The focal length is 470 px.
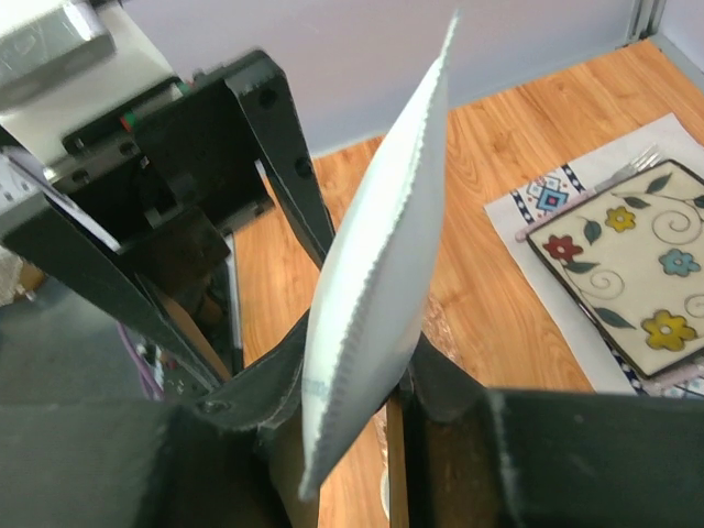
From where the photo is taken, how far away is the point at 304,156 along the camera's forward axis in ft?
0.653

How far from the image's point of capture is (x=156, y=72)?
0.173 m

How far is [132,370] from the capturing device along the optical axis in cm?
66.8

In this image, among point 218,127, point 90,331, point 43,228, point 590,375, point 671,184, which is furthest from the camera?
point 90,331

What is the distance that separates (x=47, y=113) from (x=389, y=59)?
64.2 centimetres

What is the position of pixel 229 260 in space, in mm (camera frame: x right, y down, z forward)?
(-186, -6, 720)

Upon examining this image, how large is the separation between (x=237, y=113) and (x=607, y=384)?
476 millimetres

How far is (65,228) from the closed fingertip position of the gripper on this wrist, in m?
0.102

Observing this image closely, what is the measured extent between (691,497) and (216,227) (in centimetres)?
22.8

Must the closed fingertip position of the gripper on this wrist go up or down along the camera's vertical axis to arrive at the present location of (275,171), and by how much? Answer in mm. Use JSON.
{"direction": "up", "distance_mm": 55}

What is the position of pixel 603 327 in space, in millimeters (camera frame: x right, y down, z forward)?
(270, 68, 503)

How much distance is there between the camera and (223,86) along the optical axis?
0.587 feet

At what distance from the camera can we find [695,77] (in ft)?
2.171

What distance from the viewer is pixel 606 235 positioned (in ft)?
1.842

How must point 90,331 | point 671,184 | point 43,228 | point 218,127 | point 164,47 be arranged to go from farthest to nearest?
point 90,331 → point 164,47 → point 671,184 → point 218,127 → point 43,228

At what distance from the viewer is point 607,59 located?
0.718m

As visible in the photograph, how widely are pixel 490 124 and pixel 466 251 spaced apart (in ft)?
0.746

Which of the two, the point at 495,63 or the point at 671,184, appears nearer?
the point at 671,184

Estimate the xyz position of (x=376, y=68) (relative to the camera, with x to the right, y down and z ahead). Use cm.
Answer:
(3.9, -30.5, 73.5)

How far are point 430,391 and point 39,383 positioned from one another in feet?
2.638

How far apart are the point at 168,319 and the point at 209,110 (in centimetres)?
8.6

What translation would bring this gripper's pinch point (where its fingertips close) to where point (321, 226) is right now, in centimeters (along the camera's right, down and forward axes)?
(-0.8, -3.4, 5.8)

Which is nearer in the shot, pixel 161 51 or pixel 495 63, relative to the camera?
pixel 161 51

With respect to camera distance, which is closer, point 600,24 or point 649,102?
point 649,102

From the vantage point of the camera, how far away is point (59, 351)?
2.381ft

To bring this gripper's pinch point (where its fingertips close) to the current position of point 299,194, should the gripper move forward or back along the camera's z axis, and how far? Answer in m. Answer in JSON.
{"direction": "forward", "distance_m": 0.052}

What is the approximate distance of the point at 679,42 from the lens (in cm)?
69.4
